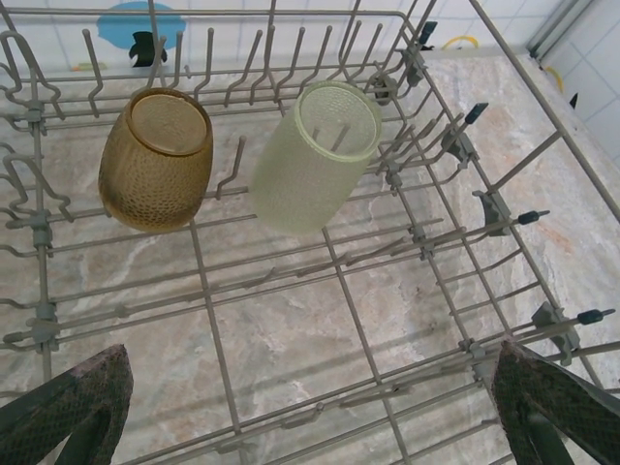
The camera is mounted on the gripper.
(1) Which one's longer overall, the frosted pale green cup at (x=315, y=155) or the amber cup at (x=155, y=160)?
Solution: frosted pale green cup
(2) Find the true width of the frosted pale green cup at (x=315, y=155). Report lengths in centimetres. Just the number.
Solution: 6.5
(3) What is the true 3D distance from the frosted pale green cup at (x=315, y=155) to the amber cup at (x=155, y=160) in centimetres? Just the number.
Solution: 9.2
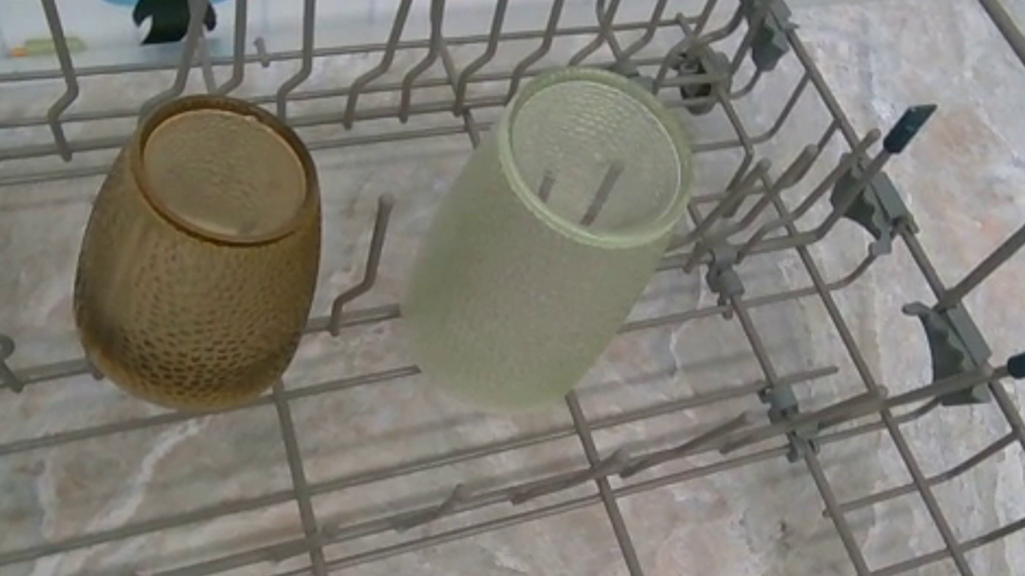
(4) Find the true width of the pale green cup at (x=550, y=232). Report lengths in centimetres. Just the number.
Solution: 6.5
(5) What is the true 3D distance from the amber cup at (x=201, y=254) to the pale green cup at (x=550, y=232) in centimetres? Just the number.
Solution: 9.2
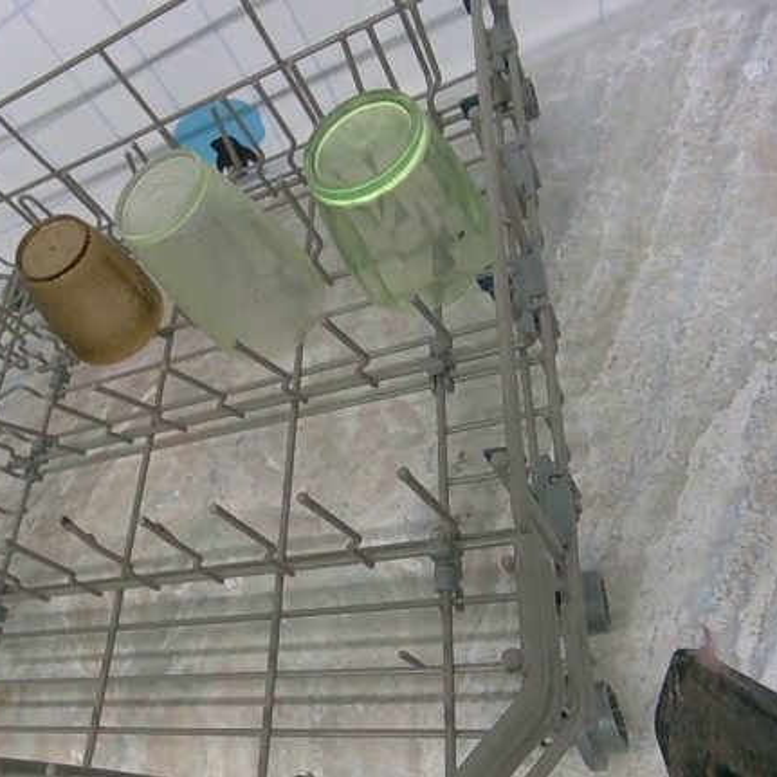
(6) Find the true width of the green cup. Report lengths in centimetres. Just the number.
Solution: 7.3
